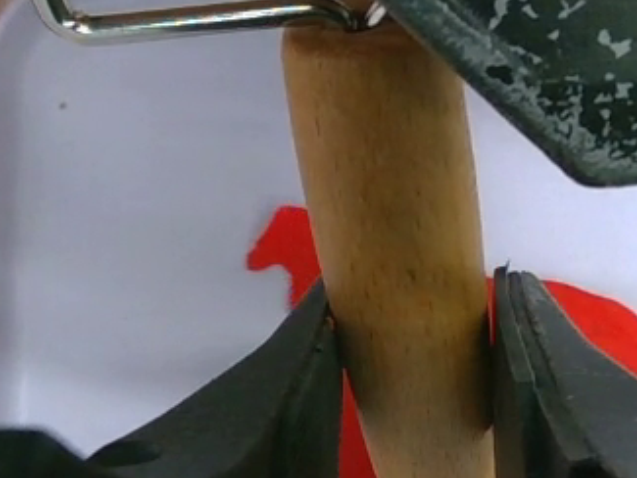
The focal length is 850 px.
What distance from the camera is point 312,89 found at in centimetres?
11.2

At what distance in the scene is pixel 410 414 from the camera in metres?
0.129

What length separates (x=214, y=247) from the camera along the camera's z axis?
0.232 m

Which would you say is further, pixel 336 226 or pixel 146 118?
pixel 146 118

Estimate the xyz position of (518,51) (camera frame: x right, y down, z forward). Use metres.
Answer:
(0.018, -0.016, 0.072)

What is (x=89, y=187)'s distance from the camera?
241 millimetres

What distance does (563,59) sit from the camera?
72 mm

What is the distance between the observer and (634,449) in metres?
0.077

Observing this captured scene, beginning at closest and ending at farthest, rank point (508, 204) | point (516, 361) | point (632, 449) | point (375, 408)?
point (632, 449)
point (516, 361)
point (375, 408)
point (508, 204)

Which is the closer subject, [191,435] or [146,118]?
[191,435]

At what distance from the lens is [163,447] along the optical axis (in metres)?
0.081

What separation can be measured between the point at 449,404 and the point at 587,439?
0.047 meters

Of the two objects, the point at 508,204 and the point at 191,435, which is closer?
the point at 191,435

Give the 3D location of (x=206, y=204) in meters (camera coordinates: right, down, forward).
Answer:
(-0.029, -0.010, 0.234)

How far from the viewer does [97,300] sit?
23.7 centimetres

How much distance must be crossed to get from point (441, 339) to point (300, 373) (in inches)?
1.11

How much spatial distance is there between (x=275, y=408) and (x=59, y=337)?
6.25 inches

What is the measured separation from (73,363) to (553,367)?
0.163m

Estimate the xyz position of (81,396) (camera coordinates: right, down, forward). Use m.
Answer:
(-0.061, 0.041, 0.234)

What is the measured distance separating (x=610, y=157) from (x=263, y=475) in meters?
0.043

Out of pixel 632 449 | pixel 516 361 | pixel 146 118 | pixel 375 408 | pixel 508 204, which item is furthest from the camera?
pixel 146 118

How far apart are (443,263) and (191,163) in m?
0.130

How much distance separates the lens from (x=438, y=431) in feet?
0.428
